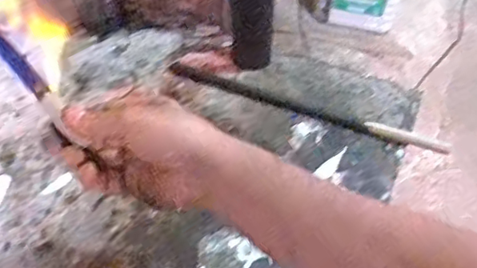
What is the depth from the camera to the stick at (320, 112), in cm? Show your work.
Edges: (168, 66), (448, 152)
Actual size across the view ≈ 36.2 cm
Size in pixels = √((448 - 168)² + (152 - 66)²) = 293 px
Focal length ≈ 560 px
Depth = focal length · actual size / size in pixels = 560 · 36.2 / 293 = 69.2 cm
